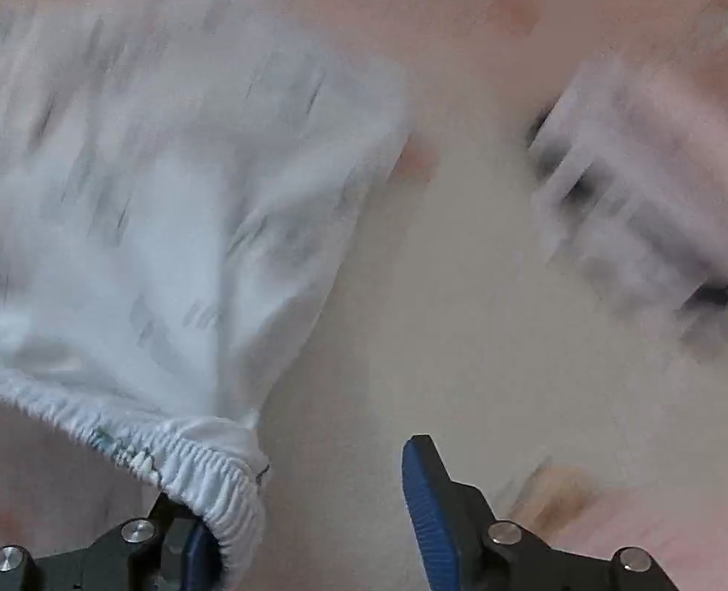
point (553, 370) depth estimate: 22.7 cm
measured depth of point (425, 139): 29.9 cm
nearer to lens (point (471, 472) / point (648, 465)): point (471, 472)
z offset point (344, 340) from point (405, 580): 4.7 cm
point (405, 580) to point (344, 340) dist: 10.2 cm
